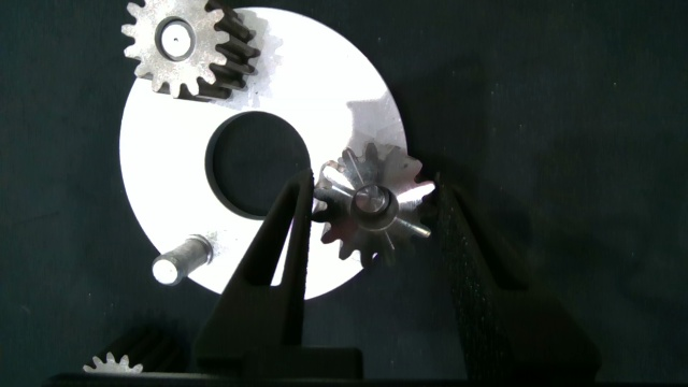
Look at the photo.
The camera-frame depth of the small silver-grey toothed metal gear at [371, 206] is 12.1 centimetres.
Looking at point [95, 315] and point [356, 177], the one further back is point [95, 315].
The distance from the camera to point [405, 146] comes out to 14.9 centimetres.
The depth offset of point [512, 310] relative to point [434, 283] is -9.9 centimetres.
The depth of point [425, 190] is 11.9 centimetres.
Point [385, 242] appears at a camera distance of 11.9 centimetres.
